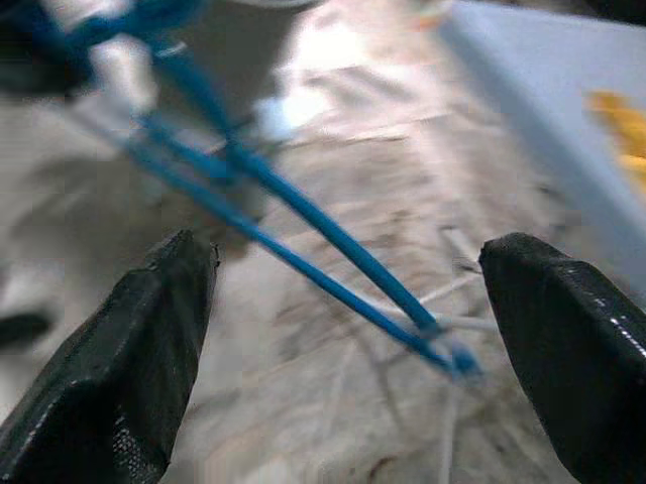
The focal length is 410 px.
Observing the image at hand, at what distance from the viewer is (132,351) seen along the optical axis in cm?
6.0

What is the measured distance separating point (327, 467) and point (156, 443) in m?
0.886

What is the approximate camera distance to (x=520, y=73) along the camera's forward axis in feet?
1.465

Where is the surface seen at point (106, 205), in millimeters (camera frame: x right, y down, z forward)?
(-480, -76, 908)

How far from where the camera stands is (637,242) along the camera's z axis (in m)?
0.375

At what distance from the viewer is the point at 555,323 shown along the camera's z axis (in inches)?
2.82

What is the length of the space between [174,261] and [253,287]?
0.889 m

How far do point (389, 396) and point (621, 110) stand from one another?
0.737 meters

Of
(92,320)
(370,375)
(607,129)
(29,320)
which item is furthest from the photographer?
(370,375)

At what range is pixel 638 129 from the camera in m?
0.452

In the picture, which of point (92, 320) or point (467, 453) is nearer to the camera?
point (92, 320)

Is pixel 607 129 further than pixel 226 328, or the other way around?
pixel 226 328

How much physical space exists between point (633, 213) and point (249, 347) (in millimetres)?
724

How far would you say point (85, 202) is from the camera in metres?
0.895

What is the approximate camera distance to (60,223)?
0.861m

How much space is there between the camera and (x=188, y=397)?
0.084m

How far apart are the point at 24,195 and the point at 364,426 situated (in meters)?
0.882

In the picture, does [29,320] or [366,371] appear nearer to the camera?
[29,320]

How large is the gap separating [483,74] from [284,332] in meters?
0.675

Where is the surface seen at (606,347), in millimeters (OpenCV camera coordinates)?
(42, 16, 60)

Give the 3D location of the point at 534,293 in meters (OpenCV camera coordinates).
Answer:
(0.040, 0.010, 0.077)

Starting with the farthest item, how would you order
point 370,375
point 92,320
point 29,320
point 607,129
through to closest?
1. point 370,375
2. point 29,320
3. point 607,129
4. point 92,320

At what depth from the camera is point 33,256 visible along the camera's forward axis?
2.706 ft
